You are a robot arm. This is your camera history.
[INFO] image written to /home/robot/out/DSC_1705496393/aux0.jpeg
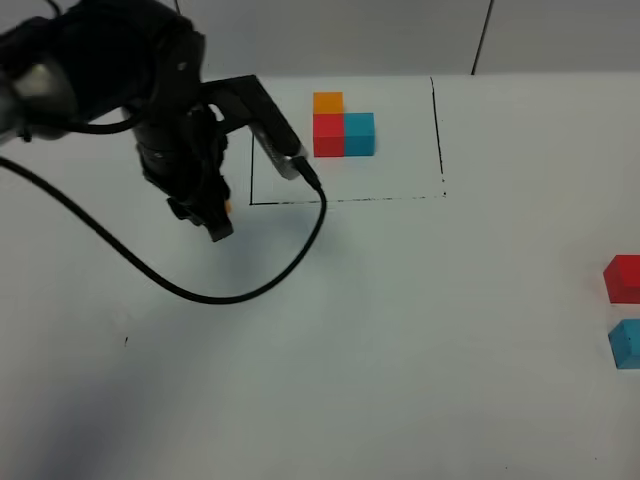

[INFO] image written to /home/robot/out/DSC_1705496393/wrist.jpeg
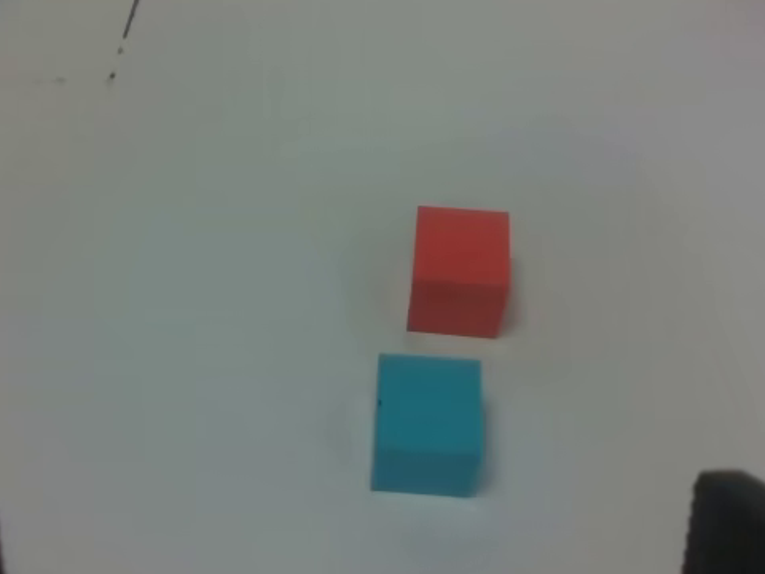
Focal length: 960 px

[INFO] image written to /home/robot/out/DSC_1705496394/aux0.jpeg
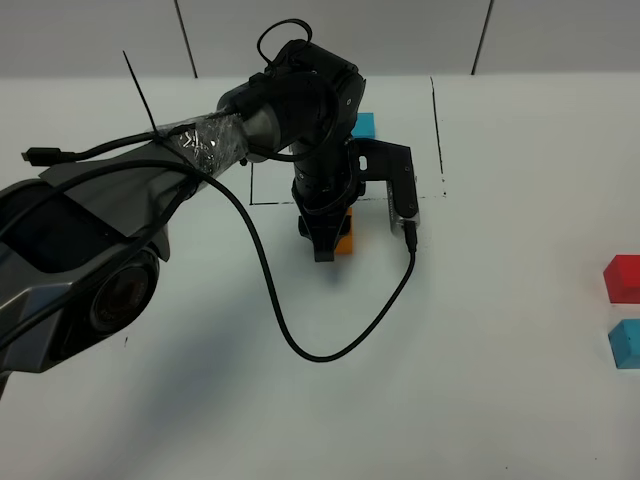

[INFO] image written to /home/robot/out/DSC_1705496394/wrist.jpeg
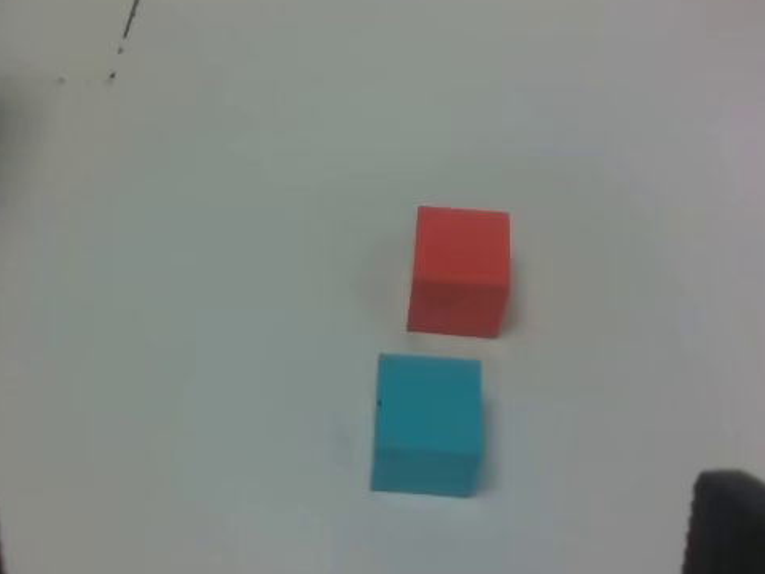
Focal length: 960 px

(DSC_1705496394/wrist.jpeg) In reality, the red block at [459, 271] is 3.8 centimeters wide.
